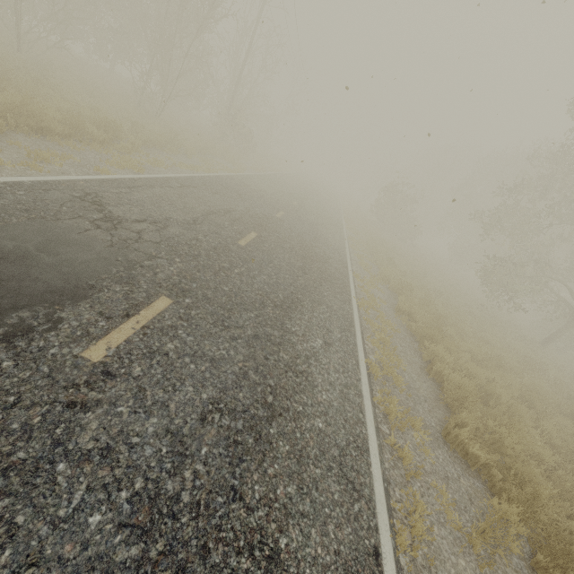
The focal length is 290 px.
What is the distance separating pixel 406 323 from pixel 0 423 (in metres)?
9.98

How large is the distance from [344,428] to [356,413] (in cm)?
48

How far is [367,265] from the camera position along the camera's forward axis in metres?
13.7

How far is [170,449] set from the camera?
261 cm

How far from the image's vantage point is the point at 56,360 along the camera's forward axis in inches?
108

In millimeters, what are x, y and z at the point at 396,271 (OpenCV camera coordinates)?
(5401, -772, 14109)

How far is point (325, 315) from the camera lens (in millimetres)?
6680

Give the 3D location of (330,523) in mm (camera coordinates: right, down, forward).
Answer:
(432, 2346, 2850)

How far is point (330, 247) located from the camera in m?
12.5

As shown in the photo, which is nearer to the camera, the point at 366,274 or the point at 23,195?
the point at 23,195

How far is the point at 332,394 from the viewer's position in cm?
449

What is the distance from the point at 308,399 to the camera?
409 centimetres

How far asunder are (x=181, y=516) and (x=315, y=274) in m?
6.90

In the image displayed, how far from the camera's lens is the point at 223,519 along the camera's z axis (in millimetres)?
2389

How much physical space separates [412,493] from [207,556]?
2974mm

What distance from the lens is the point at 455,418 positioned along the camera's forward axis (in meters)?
5.77

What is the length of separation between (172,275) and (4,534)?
3.51 meters

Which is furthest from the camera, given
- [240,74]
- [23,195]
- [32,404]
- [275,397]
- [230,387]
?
[240,74]

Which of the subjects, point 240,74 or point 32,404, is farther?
point 240,74

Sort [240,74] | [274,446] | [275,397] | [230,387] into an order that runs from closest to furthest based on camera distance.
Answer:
1. [274,446]
2. [230,387]
3. [275,397]
4. [240,74]

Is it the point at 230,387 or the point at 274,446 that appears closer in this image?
the point at 274,446

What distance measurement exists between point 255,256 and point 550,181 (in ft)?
69.5

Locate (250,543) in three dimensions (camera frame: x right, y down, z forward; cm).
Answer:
(-30, 211, 236)
